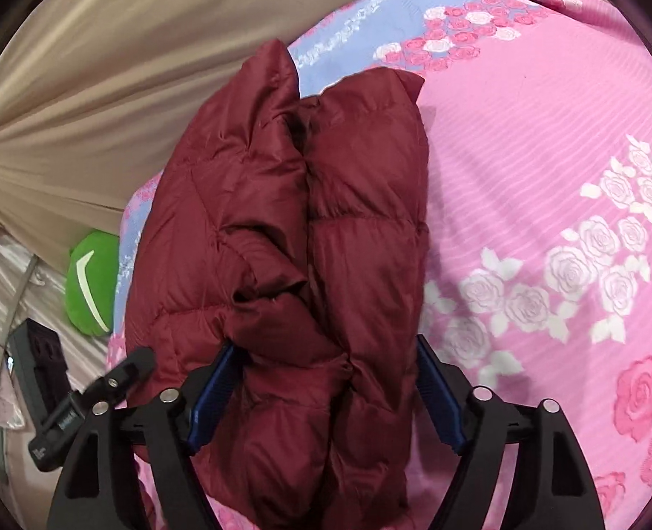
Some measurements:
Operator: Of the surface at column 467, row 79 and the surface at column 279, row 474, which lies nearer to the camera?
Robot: surface at column 279, row 474
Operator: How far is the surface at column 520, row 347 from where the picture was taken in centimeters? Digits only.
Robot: 8.6
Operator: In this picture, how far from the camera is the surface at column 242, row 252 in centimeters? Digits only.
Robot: 10.8
